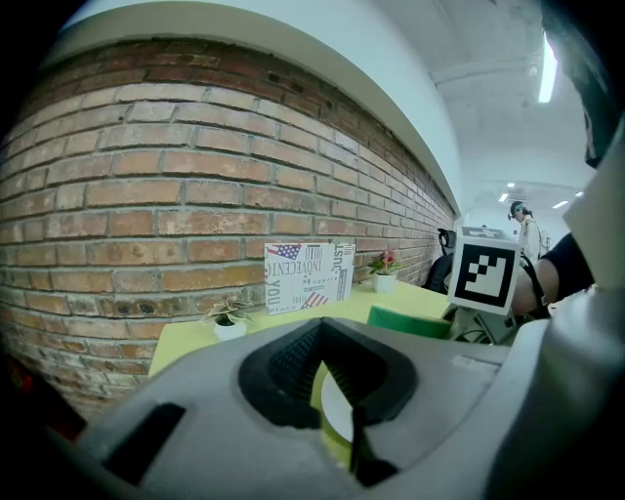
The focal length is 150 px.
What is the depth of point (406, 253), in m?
0.816
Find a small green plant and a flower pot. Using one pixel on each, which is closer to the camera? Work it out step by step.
Small green plant: at (383, 265), depth ≈ 47.0 cm
Flower pot: at (235, 330), depth ≈ 21.7 cm
Compare the depths: 21.7 < 47.0
Answer: flower pot
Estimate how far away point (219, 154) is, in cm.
24.4
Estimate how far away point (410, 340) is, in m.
0.066
